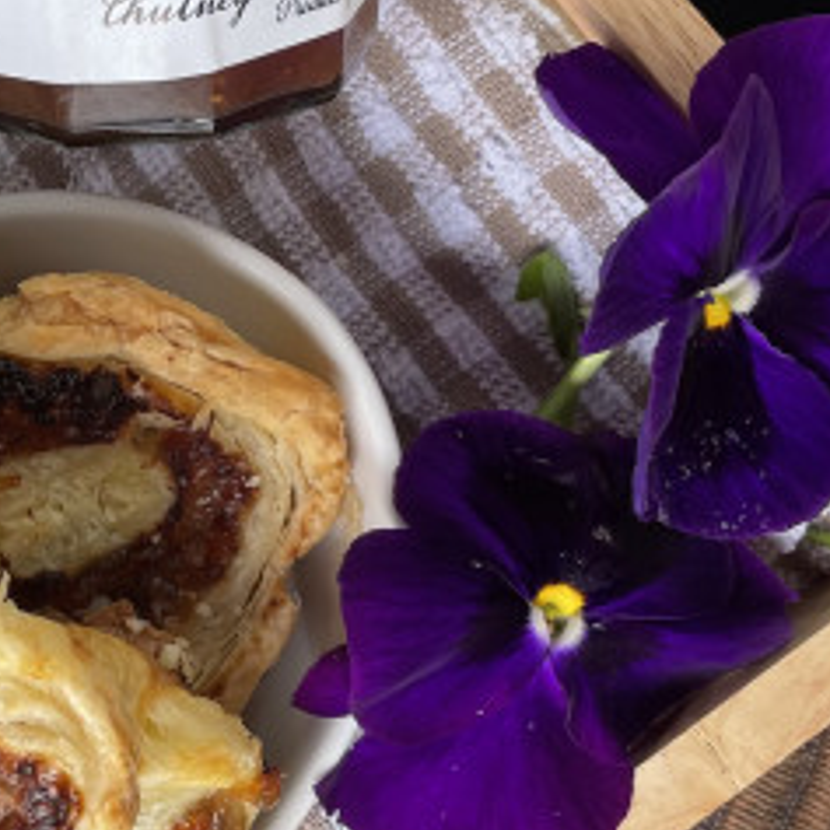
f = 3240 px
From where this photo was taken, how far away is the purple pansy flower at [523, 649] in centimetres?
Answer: about 38.9 centimetres
